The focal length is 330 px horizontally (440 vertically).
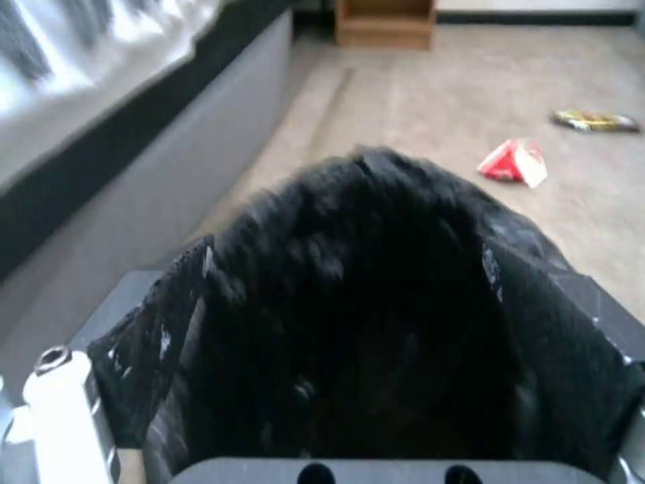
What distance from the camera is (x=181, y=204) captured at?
627 mm

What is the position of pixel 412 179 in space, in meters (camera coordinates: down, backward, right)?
(-0.039, -0.265, 0.072)

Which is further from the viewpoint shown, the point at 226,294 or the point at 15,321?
the point at 15,321

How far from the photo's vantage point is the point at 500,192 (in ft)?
2.391

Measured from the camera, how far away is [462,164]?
2.649 feet

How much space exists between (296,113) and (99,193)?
0.662 meters

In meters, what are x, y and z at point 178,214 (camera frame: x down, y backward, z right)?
(-0.042, -0.625, -0.278)

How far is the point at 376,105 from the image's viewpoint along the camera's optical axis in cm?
102.9

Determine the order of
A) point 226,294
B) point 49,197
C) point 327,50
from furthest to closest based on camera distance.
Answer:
point 327,50, point 49,197, point 226,294

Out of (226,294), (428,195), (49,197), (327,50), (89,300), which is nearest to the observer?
(226,294)

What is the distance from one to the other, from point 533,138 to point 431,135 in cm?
27.0

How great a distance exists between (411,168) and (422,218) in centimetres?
3.2

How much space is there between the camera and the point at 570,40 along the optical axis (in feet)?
4.372

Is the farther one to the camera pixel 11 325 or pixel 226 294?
pixel 11 325

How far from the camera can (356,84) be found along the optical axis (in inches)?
44.98

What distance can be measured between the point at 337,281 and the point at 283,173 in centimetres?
55.0

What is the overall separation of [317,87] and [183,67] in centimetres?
63.6

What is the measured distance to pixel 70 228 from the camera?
0.420 m

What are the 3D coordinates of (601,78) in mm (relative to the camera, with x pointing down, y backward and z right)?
(-415, -1088, 942)

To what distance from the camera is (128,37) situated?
0.378 metres

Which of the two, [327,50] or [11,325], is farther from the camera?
[327,50]

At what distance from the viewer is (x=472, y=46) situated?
1346 mm

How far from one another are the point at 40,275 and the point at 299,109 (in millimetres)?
780
